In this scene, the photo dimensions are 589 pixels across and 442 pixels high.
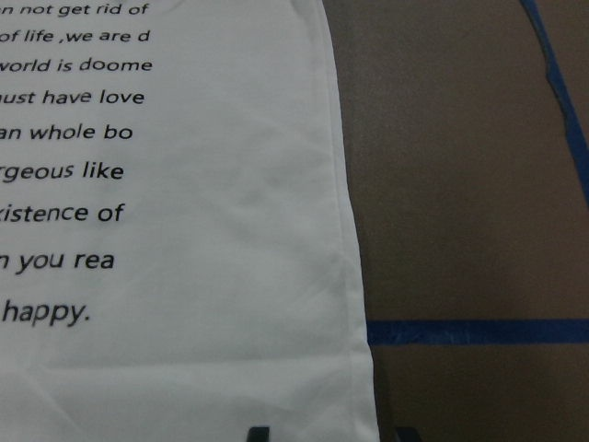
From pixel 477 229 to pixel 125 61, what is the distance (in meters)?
0.202

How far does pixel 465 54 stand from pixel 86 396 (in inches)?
9.94

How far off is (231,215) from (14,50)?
16.2cm

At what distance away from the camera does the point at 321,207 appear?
0.195 meters

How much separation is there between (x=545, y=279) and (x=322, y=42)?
0.165 m

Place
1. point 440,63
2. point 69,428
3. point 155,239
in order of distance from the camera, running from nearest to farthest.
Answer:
point 69,428
point 155,239
point 440,63

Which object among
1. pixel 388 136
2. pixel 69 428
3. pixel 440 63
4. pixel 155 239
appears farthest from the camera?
pixel 440 63

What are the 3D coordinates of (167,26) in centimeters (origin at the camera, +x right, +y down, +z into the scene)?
(-7.3, -11.1, 24.4)

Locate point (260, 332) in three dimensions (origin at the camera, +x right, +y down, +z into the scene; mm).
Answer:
(-14, 45, 170)

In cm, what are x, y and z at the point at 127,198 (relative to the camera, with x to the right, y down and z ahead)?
(-7.8, -1.0, 19.7)

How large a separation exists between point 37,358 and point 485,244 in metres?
0.193

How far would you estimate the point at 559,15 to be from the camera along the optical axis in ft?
0.854

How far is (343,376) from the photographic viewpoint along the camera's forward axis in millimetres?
163

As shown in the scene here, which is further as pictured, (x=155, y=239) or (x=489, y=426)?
(x=155, y=239)

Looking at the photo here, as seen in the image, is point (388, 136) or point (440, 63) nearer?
point (388, 136)

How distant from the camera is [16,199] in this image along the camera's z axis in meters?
0.195

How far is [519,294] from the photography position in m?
0.183

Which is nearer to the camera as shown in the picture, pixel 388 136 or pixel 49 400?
pixel 49 400

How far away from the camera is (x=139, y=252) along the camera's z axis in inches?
7.28

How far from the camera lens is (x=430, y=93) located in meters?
0.230

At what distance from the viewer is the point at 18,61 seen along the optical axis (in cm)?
23.1

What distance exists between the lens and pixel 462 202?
0.660 ft

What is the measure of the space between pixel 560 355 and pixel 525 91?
140 millimetres
